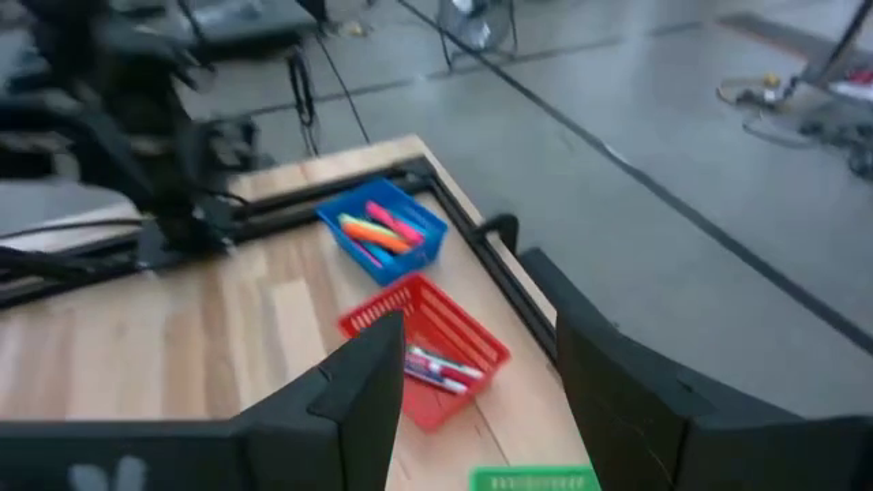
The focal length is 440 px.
If the end effector should aim straight at the red basket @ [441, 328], what in-plane move is needed? (in centimetres) Format: JSON Count right and down as positive. -> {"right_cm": -0.7, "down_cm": 21.1}
How much reach is still needed along the approach axis to get level with the red basket? (in centimetres) Format: JSON -> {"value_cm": 34.9}
